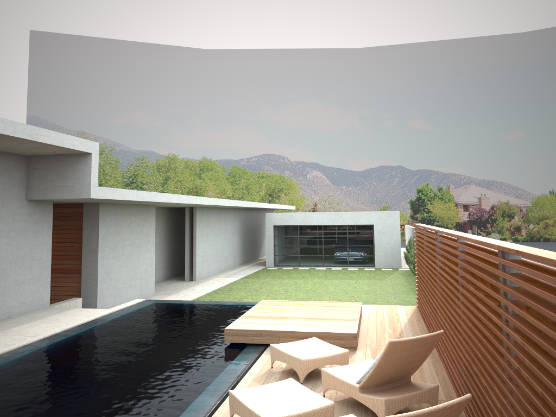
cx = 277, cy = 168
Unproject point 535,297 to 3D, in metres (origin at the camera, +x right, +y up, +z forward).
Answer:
(1.43, -0.72, 2.66)

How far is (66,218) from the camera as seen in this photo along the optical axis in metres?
13.1

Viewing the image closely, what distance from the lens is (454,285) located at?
199 inches

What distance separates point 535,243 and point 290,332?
4836 centimetres

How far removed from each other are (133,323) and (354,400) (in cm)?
523

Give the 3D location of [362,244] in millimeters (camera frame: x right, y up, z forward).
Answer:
(4235, -3804, 24070)

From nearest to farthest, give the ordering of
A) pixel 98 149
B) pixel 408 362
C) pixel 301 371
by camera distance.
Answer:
pixel 408 362 → pixel 301 371 → pixel 98 149

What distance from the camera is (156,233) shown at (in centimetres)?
1916

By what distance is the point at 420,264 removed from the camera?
9400 mm

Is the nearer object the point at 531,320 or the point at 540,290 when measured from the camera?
the point at 540,290

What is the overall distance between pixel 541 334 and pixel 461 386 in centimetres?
275

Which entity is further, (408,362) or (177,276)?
(177,276)

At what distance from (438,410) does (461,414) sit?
2.24 meters

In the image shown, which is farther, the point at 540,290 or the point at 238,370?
the point at 238,370

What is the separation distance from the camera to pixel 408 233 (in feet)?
111

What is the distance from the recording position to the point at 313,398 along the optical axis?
14.4ft

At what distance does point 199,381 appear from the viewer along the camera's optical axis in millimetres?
5710

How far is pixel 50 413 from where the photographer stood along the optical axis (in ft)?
15.9

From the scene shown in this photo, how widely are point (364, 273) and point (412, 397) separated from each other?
57.0 feet

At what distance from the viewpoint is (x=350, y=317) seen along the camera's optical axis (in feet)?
26.2

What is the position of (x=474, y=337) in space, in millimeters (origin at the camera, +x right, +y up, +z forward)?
(1703, -1464, 4151)

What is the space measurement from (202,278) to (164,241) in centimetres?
220

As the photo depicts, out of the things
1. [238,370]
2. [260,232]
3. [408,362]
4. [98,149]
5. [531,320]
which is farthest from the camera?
[260,232]
